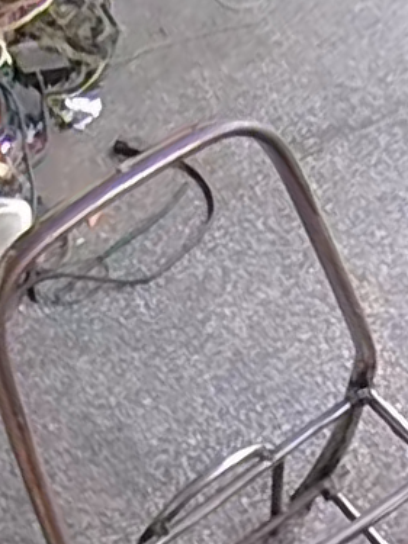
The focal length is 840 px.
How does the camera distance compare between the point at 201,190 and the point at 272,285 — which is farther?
the point at 201,190

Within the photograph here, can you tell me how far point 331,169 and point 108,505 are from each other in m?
0.50

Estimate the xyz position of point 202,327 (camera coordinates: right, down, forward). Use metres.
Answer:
(-0.002, 0.059, 0.888)

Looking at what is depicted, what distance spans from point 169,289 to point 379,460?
0.29m

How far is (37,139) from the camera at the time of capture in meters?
1.08

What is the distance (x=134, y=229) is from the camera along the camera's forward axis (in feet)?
3.24

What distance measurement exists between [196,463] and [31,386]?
0.19 metres

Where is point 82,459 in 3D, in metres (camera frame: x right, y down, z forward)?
(-0.117, 0.179, 0.787)

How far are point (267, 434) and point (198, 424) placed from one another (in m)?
0.07

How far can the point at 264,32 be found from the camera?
1.23 m

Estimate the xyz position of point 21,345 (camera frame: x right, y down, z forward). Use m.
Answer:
(-0.194, 0.078, 0.881)

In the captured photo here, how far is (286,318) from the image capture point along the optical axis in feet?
2.92

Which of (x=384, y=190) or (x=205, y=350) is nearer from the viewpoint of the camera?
(x=205, y=350)

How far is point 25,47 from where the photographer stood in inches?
46.13

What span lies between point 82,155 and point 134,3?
33.6 centimetres

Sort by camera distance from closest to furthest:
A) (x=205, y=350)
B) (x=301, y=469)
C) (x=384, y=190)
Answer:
(x=301, y=469)
(x=205, y=350)
(x=384, y=190)

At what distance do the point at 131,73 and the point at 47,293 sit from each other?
0.40 meters

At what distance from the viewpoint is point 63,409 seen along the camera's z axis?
0.82 m

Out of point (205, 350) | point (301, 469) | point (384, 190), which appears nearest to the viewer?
point (301, 469)

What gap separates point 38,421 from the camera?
2.675 ft

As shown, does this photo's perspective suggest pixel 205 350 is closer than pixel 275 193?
Yes

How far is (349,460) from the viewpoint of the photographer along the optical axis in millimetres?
781

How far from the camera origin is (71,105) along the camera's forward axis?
1132 mm
